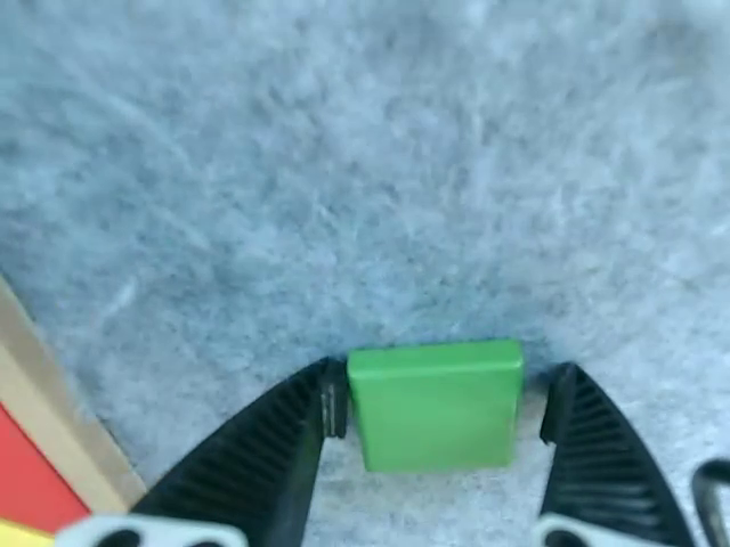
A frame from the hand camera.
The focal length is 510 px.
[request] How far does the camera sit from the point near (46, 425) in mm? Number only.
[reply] 113
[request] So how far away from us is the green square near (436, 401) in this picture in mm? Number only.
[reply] 108
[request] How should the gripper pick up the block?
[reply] Close both fingers gently on its sides.
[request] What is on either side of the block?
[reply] A black, ridged gripper finger is on each side of it.
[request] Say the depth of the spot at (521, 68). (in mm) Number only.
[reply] 77
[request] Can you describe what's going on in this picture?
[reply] A gripper with two black ridged fingers is positioned around a small green block on a mottled grey-blue surface. At the lower left, part of something with a tan edge and red and yellow areas comes into view.
